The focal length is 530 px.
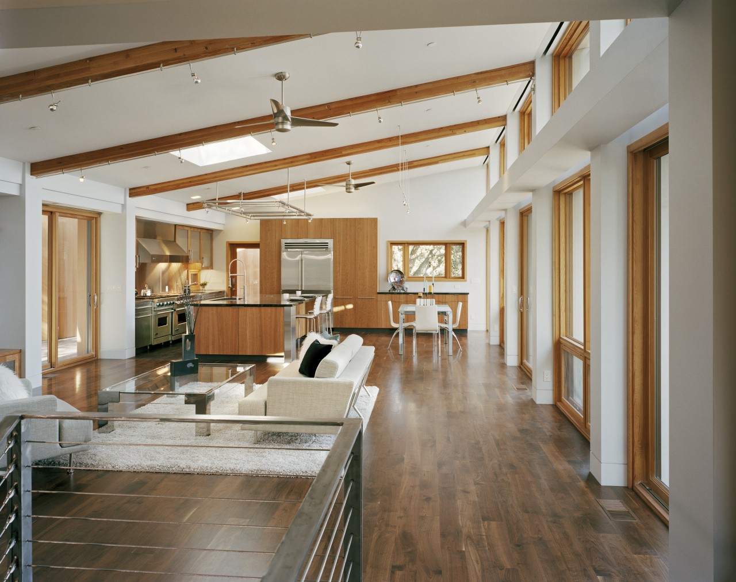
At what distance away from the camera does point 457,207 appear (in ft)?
39.5

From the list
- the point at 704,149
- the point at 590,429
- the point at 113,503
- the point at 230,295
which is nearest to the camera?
the point at 704,149

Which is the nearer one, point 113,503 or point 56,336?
point 113,503

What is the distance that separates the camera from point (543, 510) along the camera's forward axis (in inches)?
121

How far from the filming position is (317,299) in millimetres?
9453

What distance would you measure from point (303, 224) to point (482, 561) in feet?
32.4

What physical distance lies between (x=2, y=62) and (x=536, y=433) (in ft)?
16.3

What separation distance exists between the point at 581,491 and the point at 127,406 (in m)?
4.08

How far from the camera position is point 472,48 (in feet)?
16.3

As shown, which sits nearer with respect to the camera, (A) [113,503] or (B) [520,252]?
(A) [113,503]

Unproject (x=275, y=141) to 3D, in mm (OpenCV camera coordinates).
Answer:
(-1229, -1988, 7062)

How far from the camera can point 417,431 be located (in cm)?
459

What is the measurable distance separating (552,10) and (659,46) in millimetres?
530

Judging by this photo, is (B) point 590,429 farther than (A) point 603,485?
Yes

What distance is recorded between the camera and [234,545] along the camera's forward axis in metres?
2.66

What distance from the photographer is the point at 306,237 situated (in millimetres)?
11750

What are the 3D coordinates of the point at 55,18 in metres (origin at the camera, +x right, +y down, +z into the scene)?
(-1.19, -1.04, 2.01)

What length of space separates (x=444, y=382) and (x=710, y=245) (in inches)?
200

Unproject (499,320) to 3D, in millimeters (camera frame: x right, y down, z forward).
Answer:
(2472, 557, 9977)

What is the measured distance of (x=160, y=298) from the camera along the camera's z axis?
9570mm

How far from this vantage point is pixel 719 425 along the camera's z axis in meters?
1.68

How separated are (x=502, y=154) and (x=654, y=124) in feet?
20.0

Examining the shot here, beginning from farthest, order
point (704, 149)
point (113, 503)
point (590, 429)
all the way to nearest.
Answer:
point (590, 429), point (113, 503), point (704, 149)
